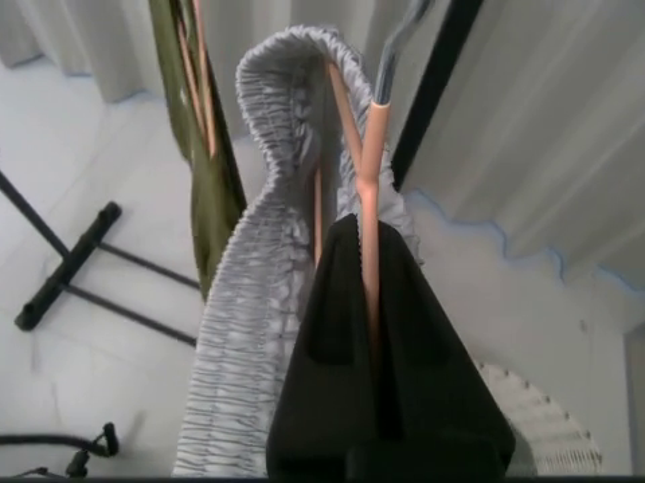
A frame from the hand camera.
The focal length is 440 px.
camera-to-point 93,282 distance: 1.2 m.
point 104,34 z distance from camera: 1.3 m.
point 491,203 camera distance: 1.3 m.
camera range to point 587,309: 1.3 m.
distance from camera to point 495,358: 1.2 m.
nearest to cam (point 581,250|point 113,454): Point 113,454.
